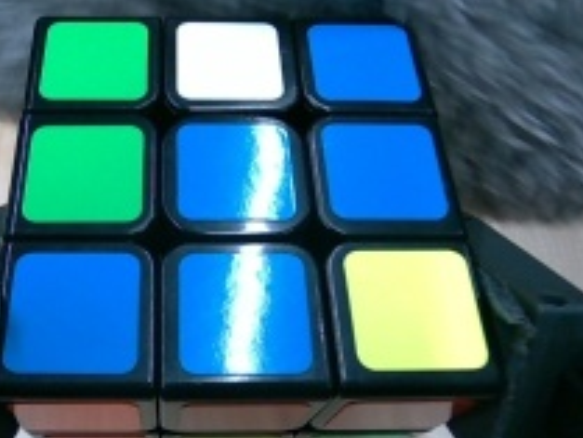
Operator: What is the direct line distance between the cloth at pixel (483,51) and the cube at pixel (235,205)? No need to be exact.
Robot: approx. 3 inches
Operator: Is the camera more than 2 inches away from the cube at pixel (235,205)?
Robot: yep
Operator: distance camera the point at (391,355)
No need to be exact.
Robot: approx. 3 inches
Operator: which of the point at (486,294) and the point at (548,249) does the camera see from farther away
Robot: the point at (548,249)
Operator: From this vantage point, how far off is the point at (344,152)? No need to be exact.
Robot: approx. 4 inches
